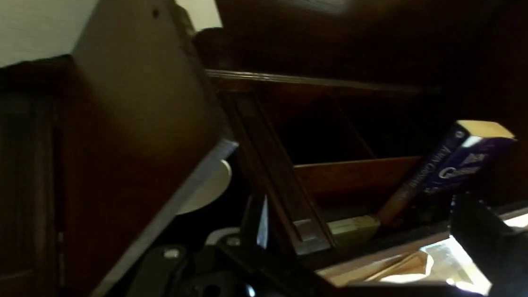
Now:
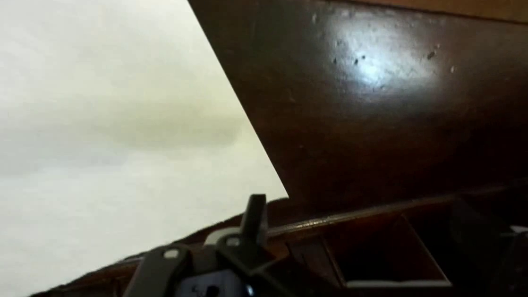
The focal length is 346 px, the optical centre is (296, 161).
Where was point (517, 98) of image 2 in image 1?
out of view
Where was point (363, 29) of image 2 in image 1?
out of view
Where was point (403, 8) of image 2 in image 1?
out of view
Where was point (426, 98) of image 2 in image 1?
out of view
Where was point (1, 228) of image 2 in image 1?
out of view
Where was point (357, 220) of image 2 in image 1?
[288, 86]
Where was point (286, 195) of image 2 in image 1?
[220, 25]
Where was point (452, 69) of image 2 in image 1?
out of view
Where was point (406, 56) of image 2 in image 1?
out of view
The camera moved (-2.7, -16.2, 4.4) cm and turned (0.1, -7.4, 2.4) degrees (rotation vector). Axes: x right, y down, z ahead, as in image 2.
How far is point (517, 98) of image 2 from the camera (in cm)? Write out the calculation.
In image 1: out of view, so can't triangulate
Depth by eye ≈ 32.9 cm
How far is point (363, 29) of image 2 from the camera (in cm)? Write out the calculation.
In image 1: out of view, so can't triangulate
Depth by eye ≈ 20.3 cm
